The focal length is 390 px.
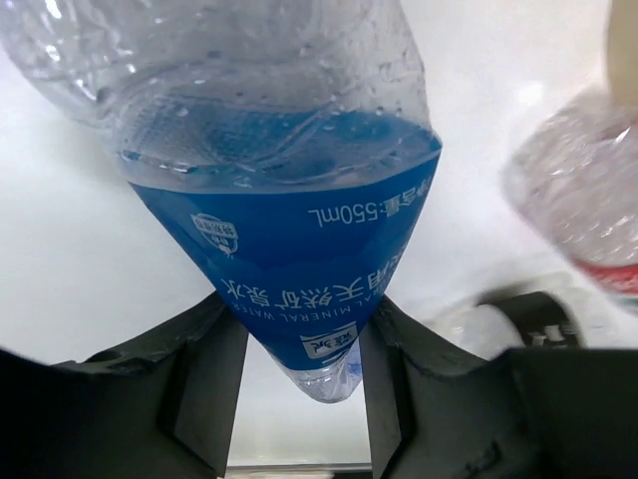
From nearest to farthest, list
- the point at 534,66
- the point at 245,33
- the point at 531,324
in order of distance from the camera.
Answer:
the point at 245,33 → the point at 534,66 → the point at 531,324

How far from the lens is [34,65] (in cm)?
10.5

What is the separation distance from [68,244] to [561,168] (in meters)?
0.199

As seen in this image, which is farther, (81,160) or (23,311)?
(23,311)

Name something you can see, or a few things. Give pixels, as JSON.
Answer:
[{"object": "clear blue-label bottle", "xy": [284, 230]}]

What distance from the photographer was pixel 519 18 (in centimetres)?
13.9

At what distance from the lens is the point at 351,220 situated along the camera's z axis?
0.287 ft

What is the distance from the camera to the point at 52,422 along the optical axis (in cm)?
3.1

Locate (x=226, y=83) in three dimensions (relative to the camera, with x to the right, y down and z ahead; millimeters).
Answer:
(-27, -47, 114)

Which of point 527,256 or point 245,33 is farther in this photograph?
point 527,256

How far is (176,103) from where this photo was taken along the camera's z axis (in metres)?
0.113

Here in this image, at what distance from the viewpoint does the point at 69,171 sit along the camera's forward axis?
12.7cm

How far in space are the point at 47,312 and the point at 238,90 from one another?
12.7cm

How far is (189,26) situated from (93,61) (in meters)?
0.028

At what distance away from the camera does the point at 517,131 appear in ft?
0.576

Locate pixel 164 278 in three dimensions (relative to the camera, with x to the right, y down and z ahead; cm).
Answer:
(-6.7, 1.6, 17.1)

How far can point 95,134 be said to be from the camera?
0.399 ft

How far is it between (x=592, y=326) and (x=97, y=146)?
434 mm
